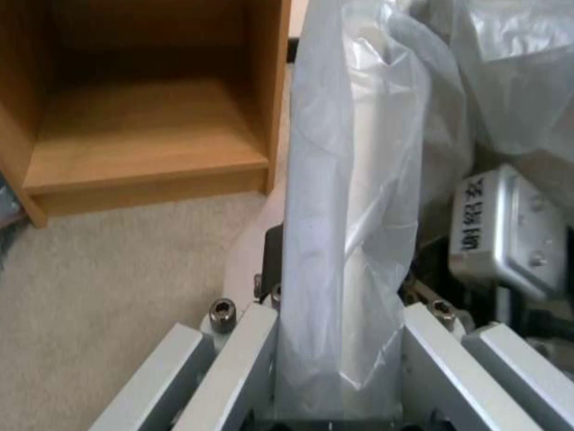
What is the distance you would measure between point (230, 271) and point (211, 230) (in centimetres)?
7.0

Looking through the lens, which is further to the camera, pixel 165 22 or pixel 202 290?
pixel 165 22

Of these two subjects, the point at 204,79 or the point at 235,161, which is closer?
the point at 235,161

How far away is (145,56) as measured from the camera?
0.63 metres

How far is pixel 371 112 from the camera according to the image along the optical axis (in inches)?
3.94

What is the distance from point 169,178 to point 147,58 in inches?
10.17

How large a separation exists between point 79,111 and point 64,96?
0.147 ft

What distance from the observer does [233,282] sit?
0.48 meters

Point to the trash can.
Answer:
[373, 178]

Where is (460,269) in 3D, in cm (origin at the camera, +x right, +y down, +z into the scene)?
(8.2, 1.9, 14.3)

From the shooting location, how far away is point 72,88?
548mm

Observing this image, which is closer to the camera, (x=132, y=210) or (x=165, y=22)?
(x=132, y=210)

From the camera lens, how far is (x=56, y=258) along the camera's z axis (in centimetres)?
45.9

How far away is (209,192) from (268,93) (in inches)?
6.82

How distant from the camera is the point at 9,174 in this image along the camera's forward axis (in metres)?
0.41

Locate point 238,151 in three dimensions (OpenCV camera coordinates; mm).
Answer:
(-85, -84, 526)

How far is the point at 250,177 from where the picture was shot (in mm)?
550

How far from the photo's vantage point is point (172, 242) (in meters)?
0.50
